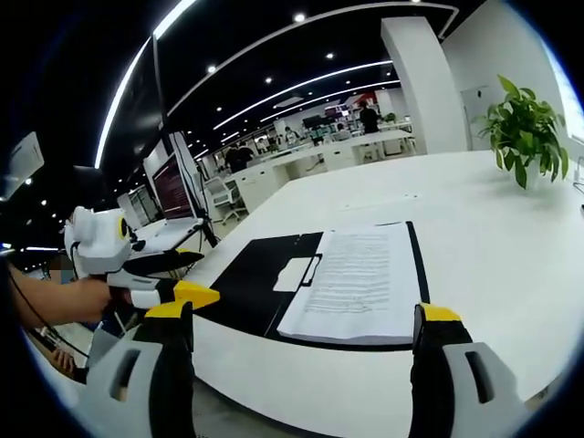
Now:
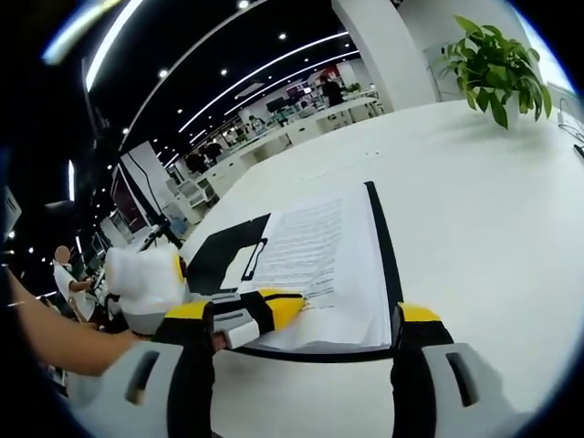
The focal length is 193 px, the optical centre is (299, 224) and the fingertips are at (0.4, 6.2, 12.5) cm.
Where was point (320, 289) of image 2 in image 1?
[375, 298]
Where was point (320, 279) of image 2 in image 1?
[374, 291]
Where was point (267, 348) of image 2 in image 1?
[321, 338]
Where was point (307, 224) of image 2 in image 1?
[357, 247]
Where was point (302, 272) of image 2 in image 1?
[357, 283]
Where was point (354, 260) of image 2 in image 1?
[399, 281]
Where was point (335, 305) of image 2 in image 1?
[386, 310]
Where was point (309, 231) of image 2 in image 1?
[360, 253]
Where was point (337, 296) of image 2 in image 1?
[387, 304]
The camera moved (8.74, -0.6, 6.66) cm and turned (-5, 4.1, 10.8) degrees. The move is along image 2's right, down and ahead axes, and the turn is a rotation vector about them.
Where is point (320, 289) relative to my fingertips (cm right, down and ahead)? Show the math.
In image 1: (375, 298)
Lens distortion: too large to triangulate
Depth by eye ≈ 21.0 cm
Right of the camera ≈ 2.4 cm
Down from the camera ≈ 7.5 cm
From the fingertips = (right, down, depth) - fingertips = (2.4, 7.5, 21.0) - (0.4, 6.2, 12.5) = (2.0, 1.3, 8.5) cm
Would the fingertips close on that exact spot? no
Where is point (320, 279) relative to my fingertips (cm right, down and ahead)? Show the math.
In image 1: (374, 291)
Lens distortion: too large to triangulate
Depth by eye ≈ 22.3 cm
Right of the camera ≈ 2.5 cm
Down from the camera ≈ 6.6 cm
From the fingertips = (right, down, depth) - fingertips = (2.5, 6.6, 22.3) - (0.4, 6.2, 12.5) = (2.1, 0.4, 9.8) cm
Would the fingertips close on that exact spot? no
